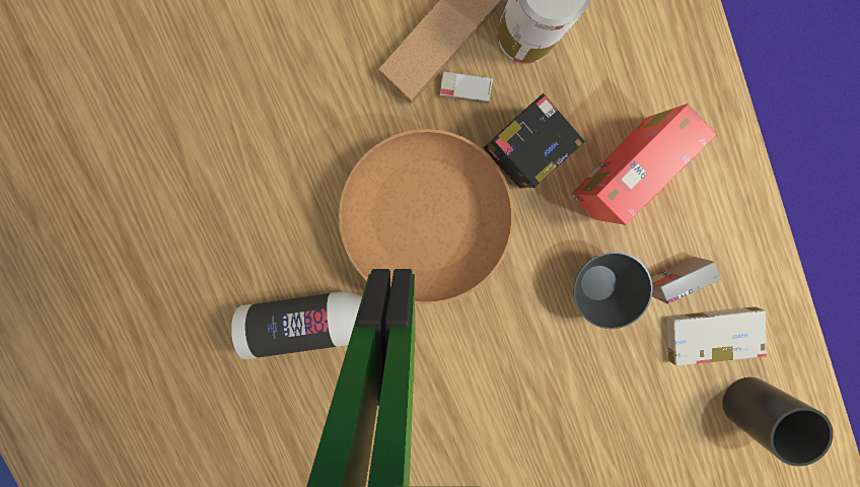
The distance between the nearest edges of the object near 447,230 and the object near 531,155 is 0.8 cm.
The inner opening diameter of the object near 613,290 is 8.3 cm.
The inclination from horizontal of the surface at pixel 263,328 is 17 degrees.
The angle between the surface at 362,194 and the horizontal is 47 degrees.
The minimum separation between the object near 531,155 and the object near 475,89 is 3.3 cm.
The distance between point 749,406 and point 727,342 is 7.3 cm.
